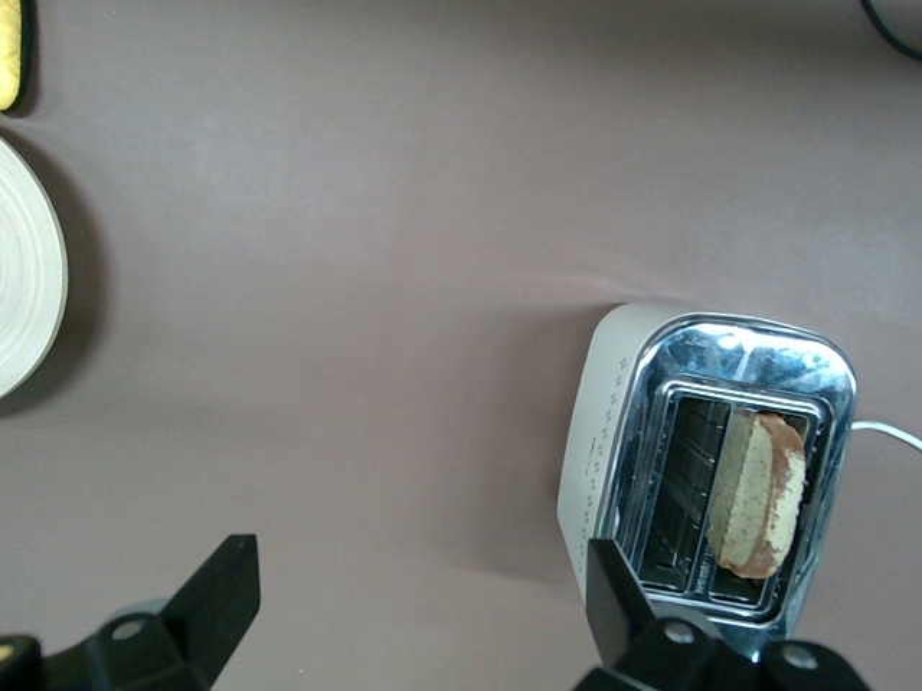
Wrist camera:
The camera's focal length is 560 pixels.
The side offset from the fingertips to the toaster at column 670, row 370 works out to 14.7 cm to the right.
Relative to my fingers, the bread at column 757, row 493 is on my right.
In the gripper's frame, the toaster at column 670, row 370 sits relative to its pointing line, up or down, at 2.1 cm up.
Measured along the approach axis, the fingertips are short of the bread at column 757, row 493 by 17.1 cm.
